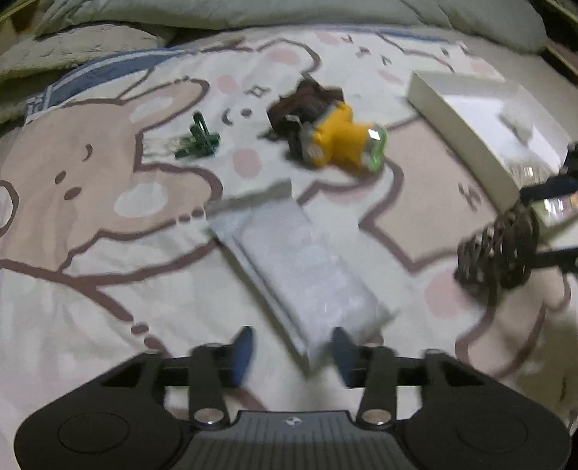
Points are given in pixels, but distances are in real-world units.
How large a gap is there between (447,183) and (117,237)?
1.149 feet

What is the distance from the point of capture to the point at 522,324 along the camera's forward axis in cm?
19.4

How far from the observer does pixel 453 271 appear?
0.224 meters

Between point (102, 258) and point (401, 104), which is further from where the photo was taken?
point (401, 104)

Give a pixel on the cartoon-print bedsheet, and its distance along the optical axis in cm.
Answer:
(103, 217), 24.9 cm

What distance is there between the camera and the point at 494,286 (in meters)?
0.215

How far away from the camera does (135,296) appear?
0.676ft

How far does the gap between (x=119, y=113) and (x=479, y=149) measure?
0.482m

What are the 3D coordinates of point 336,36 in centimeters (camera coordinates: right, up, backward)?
(8.5, 37.2, -42.8)

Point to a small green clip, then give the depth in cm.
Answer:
(198, 140), 28.7 cm

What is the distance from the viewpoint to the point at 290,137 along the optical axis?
0.285 metres

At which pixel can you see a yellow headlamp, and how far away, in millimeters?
[342,138], 270 millimeters

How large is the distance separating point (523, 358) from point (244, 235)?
0.278 meters

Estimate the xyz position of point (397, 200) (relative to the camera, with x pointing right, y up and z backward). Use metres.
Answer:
(0.107, 0.036, -0.266)

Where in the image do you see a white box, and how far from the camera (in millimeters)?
[483, 118], 366 millimeters

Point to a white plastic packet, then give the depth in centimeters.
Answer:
(301, 264), 20.4 centimeters

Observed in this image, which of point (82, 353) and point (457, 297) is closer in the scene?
point (82, 353)

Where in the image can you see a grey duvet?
(293,8)

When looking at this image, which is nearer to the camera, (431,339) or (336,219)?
(431,339)

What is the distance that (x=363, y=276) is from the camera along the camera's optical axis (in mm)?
221

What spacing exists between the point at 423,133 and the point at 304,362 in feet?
1.035

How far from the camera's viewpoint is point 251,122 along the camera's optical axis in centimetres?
32.7

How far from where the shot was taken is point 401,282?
0.218 metres
